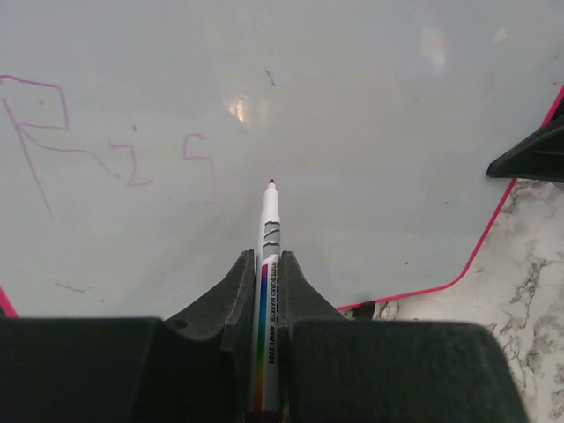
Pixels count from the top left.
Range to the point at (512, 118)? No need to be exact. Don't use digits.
twenty-six centimetres
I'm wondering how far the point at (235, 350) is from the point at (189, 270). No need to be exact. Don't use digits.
twenty-two centimetres
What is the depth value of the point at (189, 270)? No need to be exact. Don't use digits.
twenty-seven centimetres
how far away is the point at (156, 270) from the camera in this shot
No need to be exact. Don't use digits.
twenty-six centimetres
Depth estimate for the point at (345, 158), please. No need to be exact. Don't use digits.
twenty-four centimetres
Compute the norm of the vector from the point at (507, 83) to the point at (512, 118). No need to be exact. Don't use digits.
three centimetres
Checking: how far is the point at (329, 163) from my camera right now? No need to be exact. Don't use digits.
twenty-four centimetres
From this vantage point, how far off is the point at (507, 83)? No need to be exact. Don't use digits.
twenty-four centimetres
